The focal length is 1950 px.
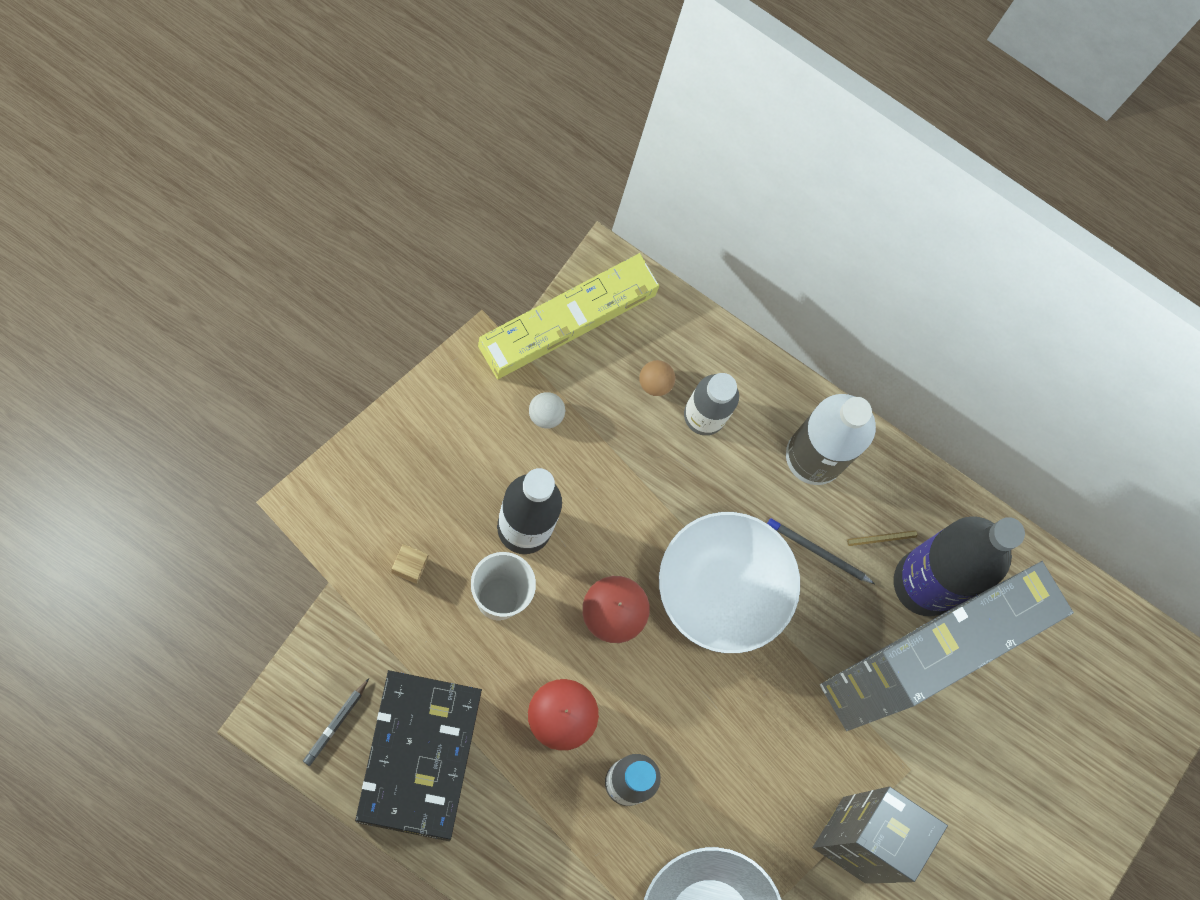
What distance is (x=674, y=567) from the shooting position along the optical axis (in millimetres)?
2112

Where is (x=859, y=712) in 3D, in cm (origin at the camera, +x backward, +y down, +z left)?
(-201.9, 27.2, -26.8)

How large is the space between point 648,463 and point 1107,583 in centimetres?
53.0

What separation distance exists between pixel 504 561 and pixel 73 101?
147.0cm

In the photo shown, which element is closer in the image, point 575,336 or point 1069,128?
point 575,336

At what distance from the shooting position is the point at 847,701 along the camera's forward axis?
204.1 centimetres

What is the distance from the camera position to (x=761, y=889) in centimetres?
204.5

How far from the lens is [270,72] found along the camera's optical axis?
3.16 metres

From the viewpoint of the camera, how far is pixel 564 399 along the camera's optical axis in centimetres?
215.9

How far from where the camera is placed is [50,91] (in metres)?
3.11

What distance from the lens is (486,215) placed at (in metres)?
3.14

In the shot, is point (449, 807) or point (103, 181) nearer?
point (449, 807)

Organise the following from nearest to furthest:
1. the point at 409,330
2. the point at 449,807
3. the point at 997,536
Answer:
the point at 997,536 → the point at 449,807 → the point at 409,330

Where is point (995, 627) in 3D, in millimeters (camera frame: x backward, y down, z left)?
(-1853, 169, -375)

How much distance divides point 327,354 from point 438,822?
4.043ft

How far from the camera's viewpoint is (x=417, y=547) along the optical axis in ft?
6.91

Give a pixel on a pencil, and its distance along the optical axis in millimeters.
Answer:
(334, 724), 2047 millimeters

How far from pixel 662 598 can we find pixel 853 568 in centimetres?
22.3
